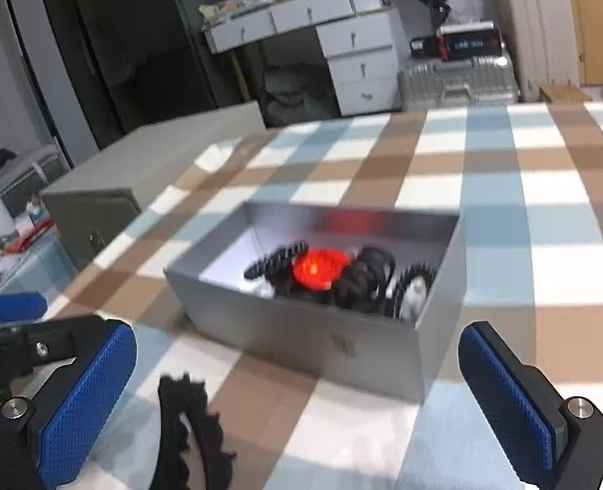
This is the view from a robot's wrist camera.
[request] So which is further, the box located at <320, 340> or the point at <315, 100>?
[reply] the point at <315, 100>
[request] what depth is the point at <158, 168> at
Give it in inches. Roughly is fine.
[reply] 22 in
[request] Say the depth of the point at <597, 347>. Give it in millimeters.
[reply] 175 mm
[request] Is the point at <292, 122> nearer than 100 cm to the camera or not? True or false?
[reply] false
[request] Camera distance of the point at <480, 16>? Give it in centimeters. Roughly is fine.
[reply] 139 cm
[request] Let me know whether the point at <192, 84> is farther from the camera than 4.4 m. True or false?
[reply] false
